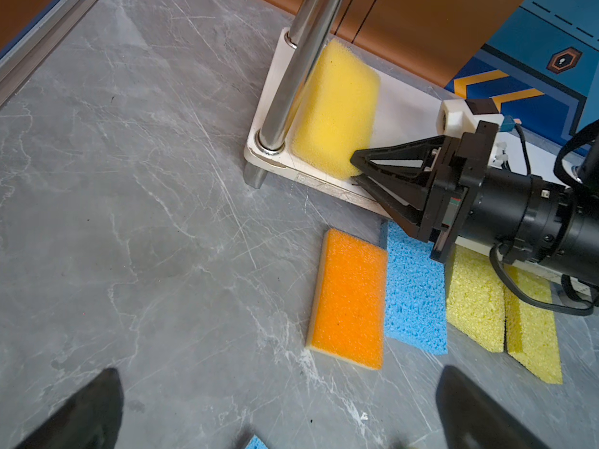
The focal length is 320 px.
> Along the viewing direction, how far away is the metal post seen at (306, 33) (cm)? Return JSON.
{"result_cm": 20.4}
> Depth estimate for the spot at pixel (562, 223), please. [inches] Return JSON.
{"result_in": 9.0}
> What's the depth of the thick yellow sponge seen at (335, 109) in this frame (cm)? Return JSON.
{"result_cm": 30.9}
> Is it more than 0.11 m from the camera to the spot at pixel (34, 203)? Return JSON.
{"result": true}
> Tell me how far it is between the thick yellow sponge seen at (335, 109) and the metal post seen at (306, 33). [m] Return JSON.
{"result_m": 0.110}
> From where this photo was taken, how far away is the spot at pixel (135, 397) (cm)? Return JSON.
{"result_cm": 24.3}
